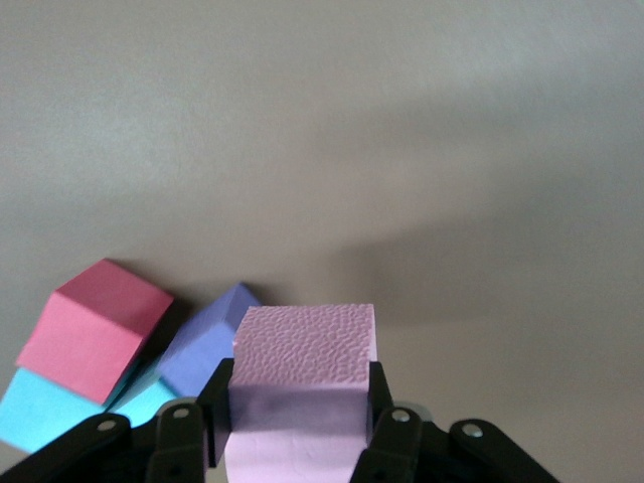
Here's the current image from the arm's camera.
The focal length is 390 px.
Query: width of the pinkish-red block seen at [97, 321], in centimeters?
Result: about 6.0 cm
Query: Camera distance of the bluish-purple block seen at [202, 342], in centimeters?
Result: about 24.1 cm
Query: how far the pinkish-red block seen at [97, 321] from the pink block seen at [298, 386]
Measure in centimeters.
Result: about 16.6 cm
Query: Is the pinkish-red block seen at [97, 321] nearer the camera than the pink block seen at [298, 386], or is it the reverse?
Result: the pink block
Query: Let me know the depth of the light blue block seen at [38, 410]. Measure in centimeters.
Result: about 25.6 cm
